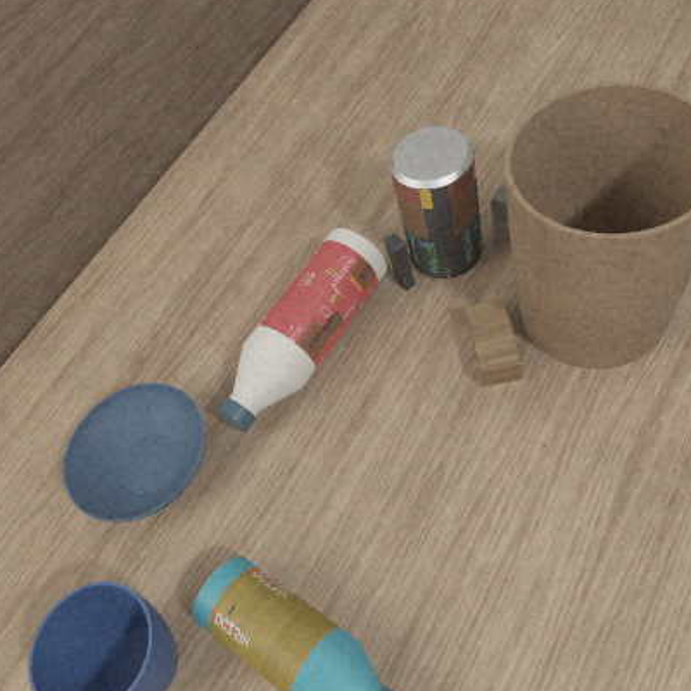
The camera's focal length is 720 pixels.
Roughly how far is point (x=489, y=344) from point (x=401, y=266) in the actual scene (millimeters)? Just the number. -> 107
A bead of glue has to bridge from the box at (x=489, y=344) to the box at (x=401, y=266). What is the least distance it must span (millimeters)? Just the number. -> 64
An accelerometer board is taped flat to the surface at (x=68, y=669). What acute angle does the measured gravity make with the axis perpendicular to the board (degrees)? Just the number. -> 78
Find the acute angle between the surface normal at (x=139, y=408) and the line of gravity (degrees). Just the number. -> 40
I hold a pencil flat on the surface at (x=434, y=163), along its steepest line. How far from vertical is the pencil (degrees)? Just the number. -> 90
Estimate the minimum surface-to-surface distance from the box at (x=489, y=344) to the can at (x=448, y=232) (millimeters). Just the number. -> 48
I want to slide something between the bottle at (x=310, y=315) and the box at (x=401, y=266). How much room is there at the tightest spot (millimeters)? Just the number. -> 5
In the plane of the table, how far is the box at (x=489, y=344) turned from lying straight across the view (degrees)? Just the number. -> 84
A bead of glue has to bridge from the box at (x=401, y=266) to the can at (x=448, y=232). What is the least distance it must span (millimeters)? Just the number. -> 10
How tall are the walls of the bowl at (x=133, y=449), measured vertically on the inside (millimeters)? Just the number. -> 29
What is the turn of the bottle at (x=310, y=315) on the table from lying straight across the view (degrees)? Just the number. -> 56
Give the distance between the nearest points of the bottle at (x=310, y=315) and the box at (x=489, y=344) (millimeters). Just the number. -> 82
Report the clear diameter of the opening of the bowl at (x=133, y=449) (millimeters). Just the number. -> 117
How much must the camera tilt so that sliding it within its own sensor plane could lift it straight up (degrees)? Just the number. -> 55
